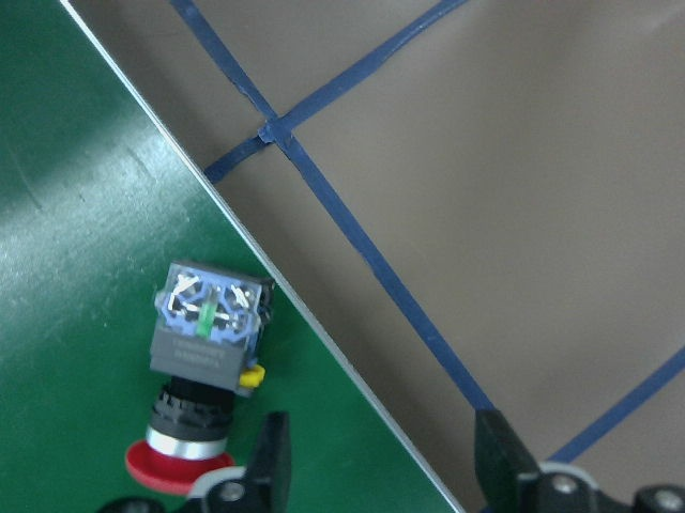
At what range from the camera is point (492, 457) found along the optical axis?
5.34 inches

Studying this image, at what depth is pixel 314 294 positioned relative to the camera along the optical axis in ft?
0.90

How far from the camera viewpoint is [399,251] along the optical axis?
27.6 centimetres

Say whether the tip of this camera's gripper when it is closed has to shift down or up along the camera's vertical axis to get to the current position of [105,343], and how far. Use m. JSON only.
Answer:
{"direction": "up", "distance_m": 0.023}

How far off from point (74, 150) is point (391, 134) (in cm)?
15.7

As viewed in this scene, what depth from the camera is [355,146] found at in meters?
0.28

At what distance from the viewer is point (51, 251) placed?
0.20m

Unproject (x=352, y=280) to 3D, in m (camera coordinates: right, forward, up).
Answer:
(0.004, 0.275, -0.013)

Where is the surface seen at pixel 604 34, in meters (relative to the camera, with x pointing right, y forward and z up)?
(0.149, 0.284, 0.127)

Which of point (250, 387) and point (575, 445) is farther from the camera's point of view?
point (575, 445)

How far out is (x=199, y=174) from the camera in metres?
0.20

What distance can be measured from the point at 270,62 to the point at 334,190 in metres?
0.08

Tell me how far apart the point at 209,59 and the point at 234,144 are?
4.9 centimetres

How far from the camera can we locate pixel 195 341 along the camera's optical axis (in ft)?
0.62

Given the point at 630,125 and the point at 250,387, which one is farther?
the point at 630,125

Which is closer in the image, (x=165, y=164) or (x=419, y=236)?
(x=165, y=164)

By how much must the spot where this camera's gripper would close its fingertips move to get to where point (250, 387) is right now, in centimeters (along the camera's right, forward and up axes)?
(-4.9, 3.6, 0.6)

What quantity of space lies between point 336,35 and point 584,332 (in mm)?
217

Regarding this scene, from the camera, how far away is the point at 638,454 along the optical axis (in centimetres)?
28.4

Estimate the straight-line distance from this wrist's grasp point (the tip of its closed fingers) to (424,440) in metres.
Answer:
0.13

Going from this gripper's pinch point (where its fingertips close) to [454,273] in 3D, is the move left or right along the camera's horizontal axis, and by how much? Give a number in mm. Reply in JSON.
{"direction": "right", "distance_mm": 49}

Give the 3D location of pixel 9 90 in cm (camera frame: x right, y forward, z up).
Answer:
(-13.3, 19.6, 6.6)

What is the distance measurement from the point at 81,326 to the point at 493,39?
10.05 inches

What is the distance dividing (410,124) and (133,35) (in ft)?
0.52

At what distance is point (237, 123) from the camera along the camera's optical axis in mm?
271
